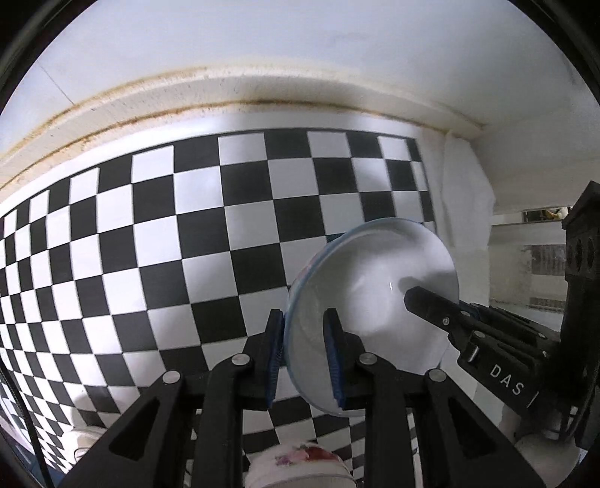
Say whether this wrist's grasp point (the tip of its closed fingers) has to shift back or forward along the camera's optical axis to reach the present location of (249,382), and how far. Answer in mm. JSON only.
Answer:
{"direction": "back", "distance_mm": 61}

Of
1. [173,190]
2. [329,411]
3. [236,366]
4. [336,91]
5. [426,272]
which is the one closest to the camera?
[236,366]

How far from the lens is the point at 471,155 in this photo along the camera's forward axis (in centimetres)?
26.0

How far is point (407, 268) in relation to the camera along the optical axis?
0.161 m

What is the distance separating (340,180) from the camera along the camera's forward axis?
22.3 cm

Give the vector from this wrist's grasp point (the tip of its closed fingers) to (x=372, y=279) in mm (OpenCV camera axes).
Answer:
(56, -16, 43)

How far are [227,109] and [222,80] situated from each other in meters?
0.033

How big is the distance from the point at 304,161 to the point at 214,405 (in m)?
0.210

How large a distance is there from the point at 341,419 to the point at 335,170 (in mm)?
287

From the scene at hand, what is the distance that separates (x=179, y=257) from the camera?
0.181m

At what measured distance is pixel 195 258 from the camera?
18.5 centimetres

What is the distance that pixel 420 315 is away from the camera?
0.146 meters

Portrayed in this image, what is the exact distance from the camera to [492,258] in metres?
0.380

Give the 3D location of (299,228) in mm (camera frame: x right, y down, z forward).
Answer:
(-2, -24, 211)

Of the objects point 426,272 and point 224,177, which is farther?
point 224,177

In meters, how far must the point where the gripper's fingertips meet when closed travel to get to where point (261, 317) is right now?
0.083

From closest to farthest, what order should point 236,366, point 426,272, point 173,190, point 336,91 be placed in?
point 236,366, point 426,272, point 173,190, point 336,91

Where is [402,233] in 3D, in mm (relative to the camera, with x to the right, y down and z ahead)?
(69, -15, 147)

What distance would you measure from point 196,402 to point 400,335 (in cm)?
15.3

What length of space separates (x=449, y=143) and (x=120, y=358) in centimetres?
50.1

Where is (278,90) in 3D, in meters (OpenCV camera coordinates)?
(-0.024, -0.169, 0.191)

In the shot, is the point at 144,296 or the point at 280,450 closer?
the point at 144,296

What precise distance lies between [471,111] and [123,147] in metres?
0.459

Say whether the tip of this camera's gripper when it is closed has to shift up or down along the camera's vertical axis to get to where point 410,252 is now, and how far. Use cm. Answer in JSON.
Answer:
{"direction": "up", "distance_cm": 3.7}

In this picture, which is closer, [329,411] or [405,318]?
[329,411]

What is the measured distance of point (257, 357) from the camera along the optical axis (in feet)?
0.269

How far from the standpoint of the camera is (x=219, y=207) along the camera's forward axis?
190 mm
